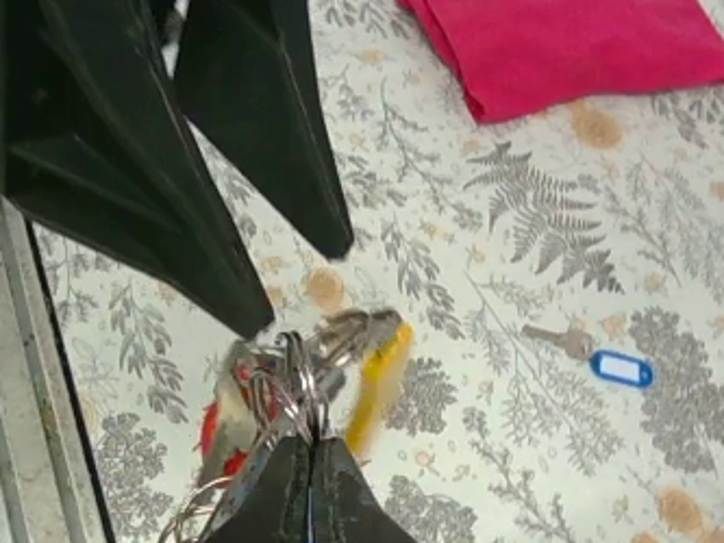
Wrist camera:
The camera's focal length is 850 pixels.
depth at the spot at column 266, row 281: 58.8 cm
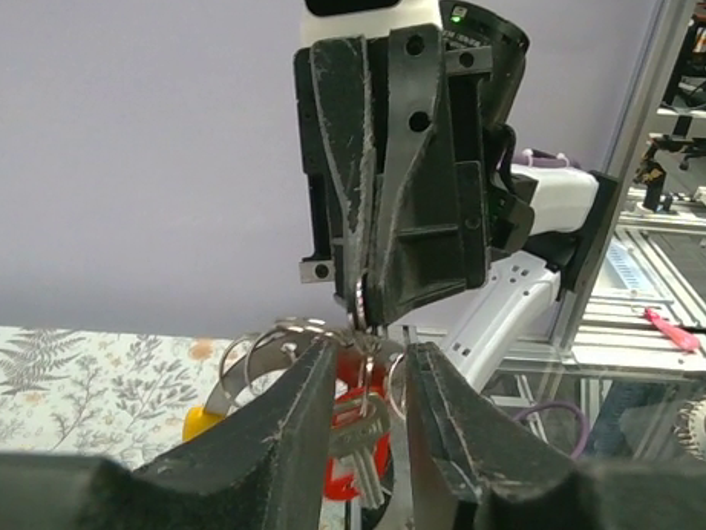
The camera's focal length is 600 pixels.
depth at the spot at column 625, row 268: 105.1 cm
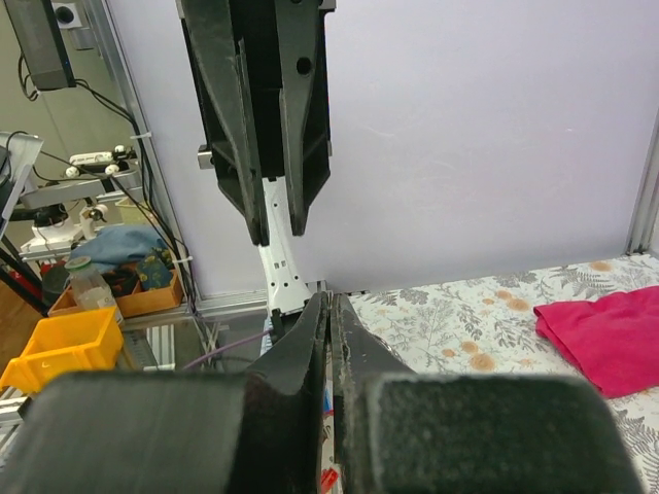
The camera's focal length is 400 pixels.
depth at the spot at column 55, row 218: 124.7 cm
